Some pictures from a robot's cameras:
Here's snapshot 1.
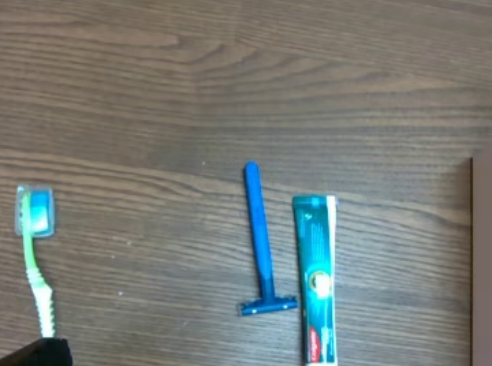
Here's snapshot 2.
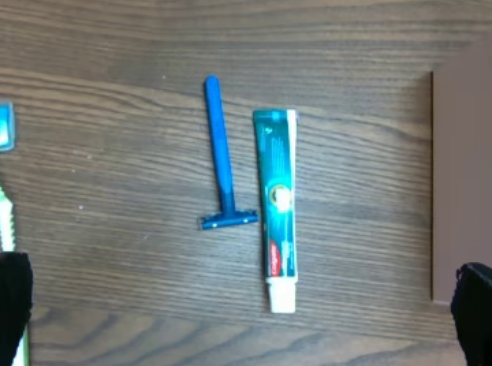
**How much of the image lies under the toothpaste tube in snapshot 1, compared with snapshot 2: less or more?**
less

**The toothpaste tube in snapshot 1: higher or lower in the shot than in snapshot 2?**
lower

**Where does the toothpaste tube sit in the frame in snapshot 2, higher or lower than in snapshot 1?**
higher

